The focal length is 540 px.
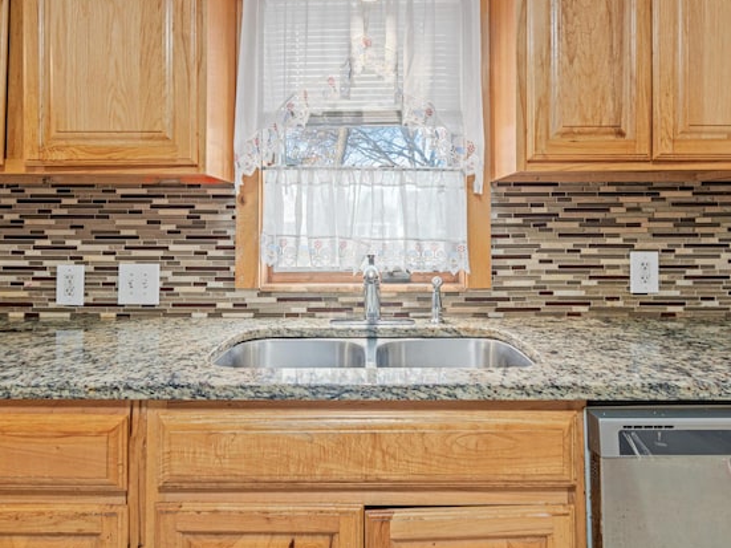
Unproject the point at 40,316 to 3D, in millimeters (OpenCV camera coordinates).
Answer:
(-979, 128, 1628)

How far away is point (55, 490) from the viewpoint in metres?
0.91

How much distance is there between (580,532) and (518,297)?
815 millimetres

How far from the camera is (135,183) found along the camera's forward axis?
161 cm

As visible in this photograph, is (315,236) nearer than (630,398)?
No

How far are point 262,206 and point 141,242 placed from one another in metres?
0.38

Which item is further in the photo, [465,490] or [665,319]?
[665,319]

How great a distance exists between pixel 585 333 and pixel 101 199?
1.43 meters

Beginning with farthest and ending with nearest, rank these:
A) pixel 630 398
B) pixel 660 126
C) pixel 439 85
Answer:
pixel 439 85 → pixel 660 126 → pixel 630 398

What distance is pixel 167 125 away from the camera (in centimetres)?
132

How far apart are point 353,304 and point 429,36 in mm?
827

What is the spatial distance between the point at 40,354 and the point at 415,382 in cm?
78

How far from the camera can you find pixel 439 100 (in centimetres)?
159

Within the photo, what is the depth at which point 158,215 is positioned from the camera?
5.32 ft

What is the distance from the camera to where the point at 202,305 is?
163cm

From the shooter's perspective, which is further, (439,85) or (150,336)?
(439,85)

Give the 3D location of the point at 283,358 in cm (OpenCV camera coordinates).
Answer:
(-23, 23, 148)

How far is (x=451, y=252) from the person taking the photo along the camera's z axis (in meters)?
1.63

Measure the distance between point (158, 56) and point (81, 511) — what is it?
1.02 meters

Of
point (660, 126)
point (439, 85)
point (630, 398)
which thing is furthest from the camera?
point (439, 85)

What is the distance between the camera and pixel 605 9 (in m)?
1.32

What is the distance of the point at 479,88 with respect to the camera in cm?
159

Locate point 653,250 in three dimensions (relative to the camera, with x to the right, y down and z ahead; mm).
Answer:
(873, -72, 1616)
